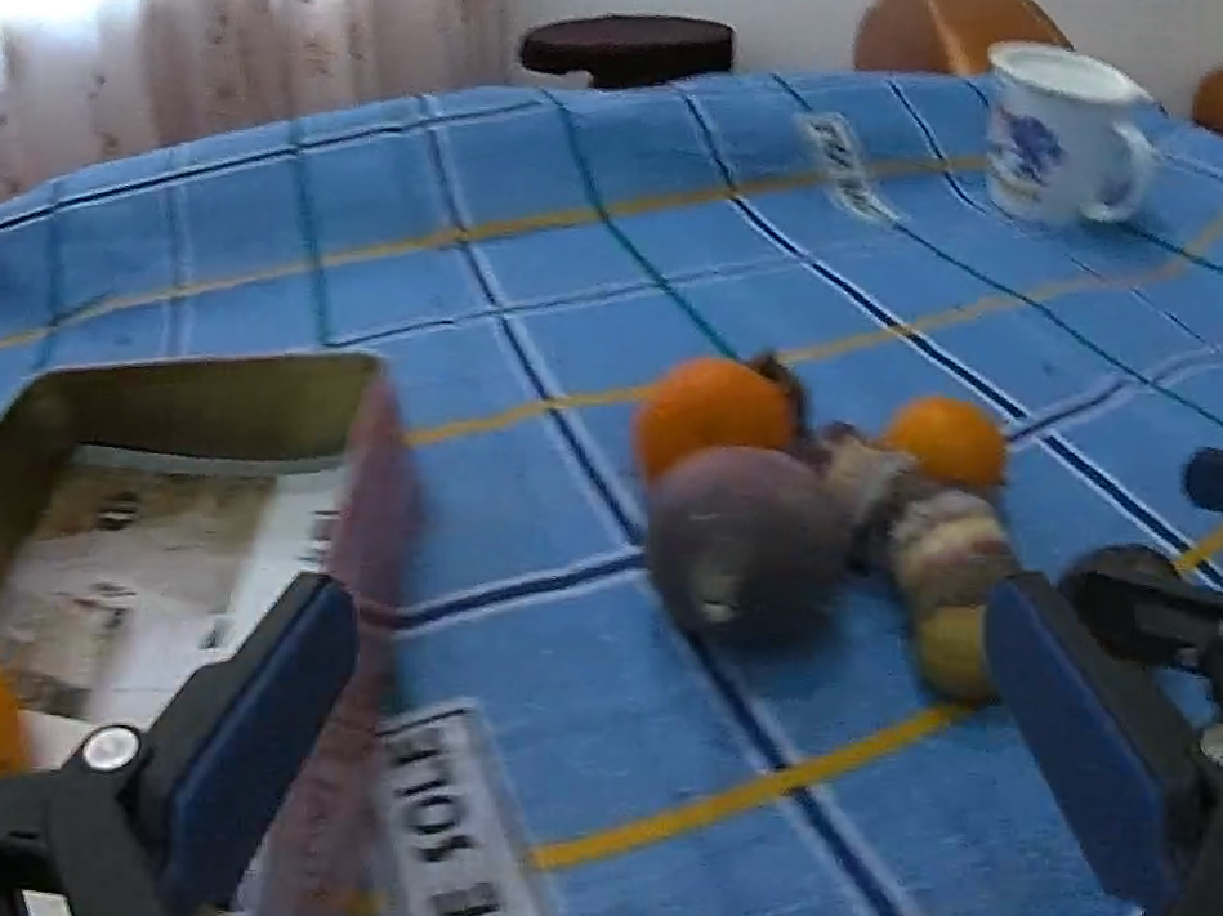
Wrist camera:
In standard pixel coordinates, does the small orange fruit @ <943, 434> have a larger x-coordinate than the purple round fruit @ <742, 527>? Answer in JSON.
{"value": "yes"}
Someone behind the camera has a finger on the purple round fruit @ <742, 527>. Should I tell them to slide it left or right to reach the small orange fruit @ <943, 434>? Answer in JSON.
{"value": "right"}
